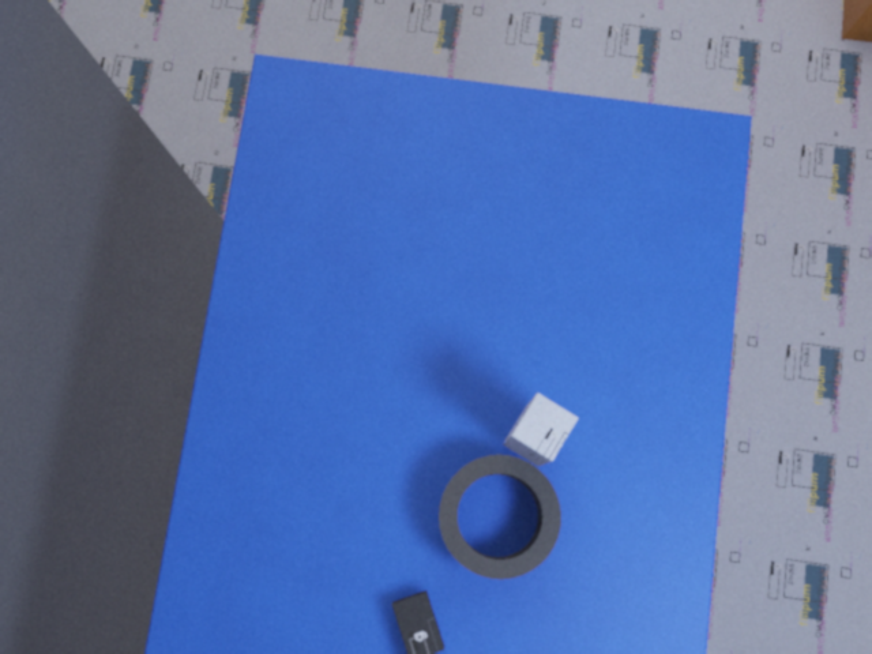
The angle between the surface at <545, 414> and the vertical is 90°.
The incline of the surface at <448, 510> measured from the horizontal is 0°.
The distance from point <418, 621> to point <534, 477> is 16.7 centimeters.
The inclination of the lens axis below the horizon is 80°.
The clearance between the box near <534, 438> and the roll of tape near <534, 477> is 0.5 centimeters.
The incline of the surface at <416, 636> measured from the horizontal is 0°.
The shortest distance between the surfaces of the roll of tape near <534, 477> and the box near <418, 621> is 4.0 centimeters.
